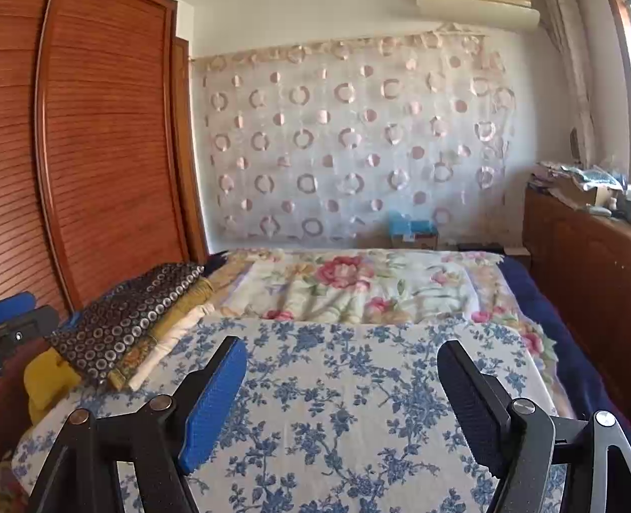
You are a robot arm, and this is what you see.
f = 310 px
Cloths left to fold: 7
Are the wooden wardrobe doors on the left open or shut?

The wardrobe doors are shut.

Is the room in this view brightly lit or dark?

Brightly lit

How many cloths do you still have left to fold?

7 cloths

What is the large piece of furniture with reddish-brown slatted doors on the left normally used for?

Storing clothes

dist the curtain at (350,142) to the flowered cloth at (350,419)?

193.1 cm

